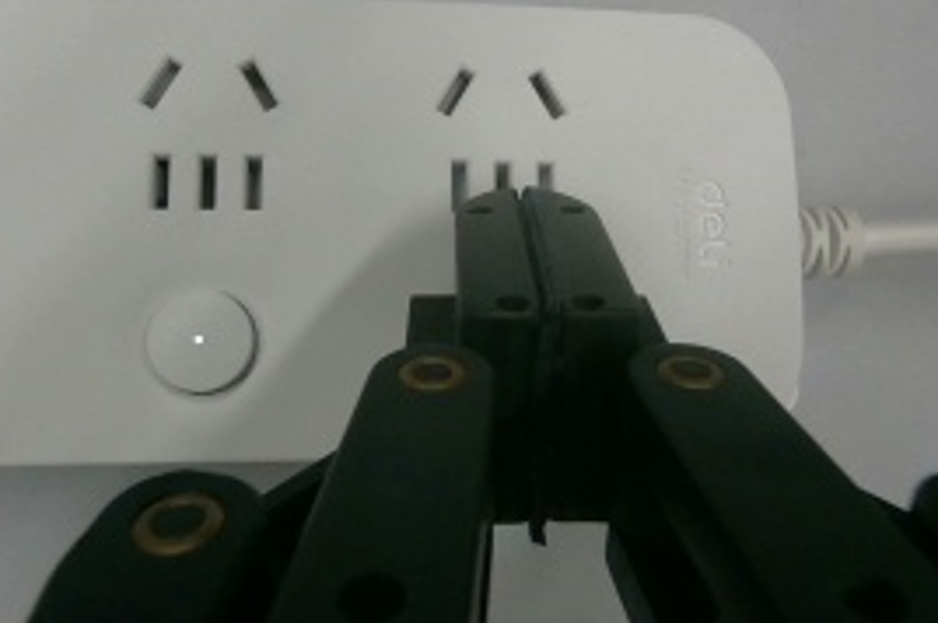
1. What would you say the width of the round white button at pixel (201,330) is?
About 15 millimeters.
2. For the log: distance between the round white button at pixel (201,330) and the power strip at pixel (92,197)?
About 24 millimeters.
